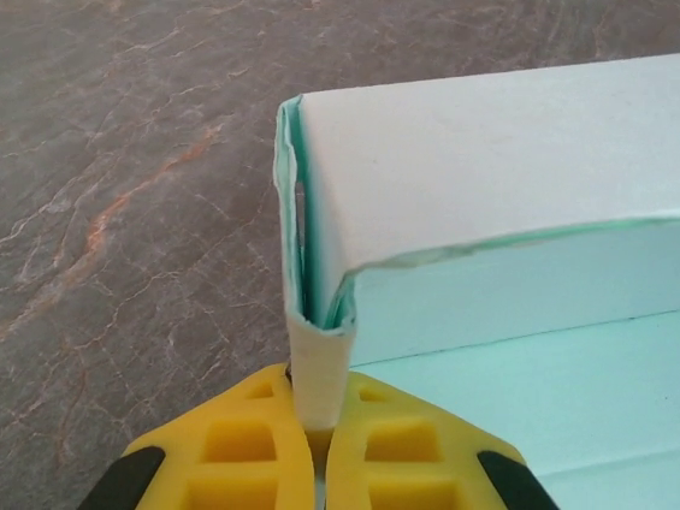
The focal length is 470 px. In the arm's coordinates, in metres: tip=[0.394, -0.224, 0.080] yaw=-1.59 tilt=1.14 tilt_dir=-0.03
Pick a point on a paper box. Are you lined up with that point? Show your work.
Paper box: at (501, 230)
Spot straight below the gripper: (320, 397)
Offset right in the picture: about 0.021 m
Offset up in the picture: about 0.004 m
Picture right, in the arm's axes = (cos(yaw), sin(yaw)) = (cos(-1.59), sin(-1.59)) = (-0.019, -1.000)
Picture up, in the arm's axes = (-sin(yaw), cos(yaw)) = (1.000, -0.019)
Move = offset right * picture right + offset up * picture up = 0.021 * (-0.019, -1.000) + 0.004 * (1.000, -0.019) = (0.004, -0.021) m
Goal = tip + move = (0.394, -0.224) + (0.004, -0.021) = (0.398, -0.245) m
Distance to move = sqrt(0.004^2 + (-0.021)^2) = 0.021 m
Lined up (within 0.02 m)? 0.021 >= 0.02, so no
